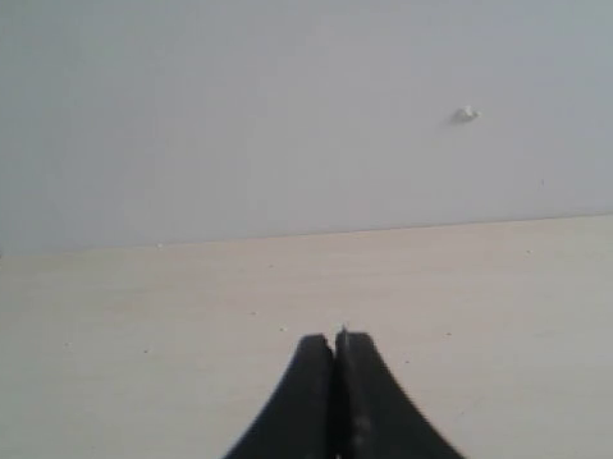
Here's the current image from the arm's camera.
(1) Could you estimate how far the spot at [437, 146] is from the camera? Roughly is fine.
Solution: Roughly 26 inches from the viewpoint.
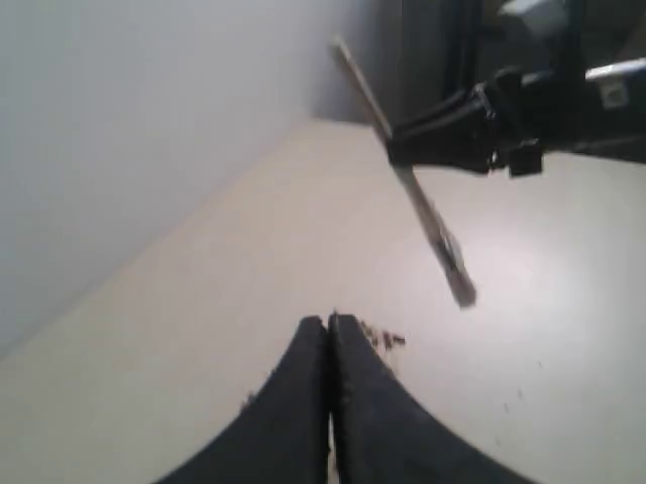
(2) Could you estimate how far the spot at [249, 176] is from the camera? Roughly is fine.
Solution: Roughly 35 inches from the viewpoint.
